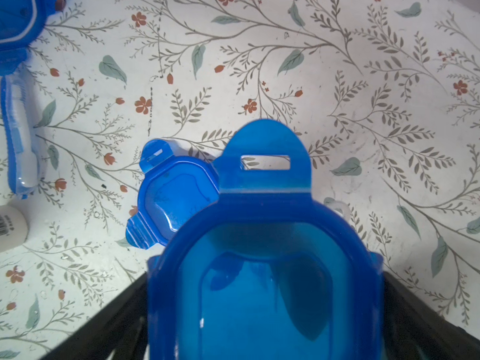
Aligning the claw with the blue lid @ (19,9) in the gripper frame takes 24.8 cm to the left and 11.7 cm up.
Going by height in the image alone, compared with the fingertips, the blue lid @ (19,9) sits higher.
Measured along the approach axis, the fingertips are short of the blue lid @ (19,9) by 19.1 cm.
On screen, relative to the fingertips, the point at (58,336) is lower.
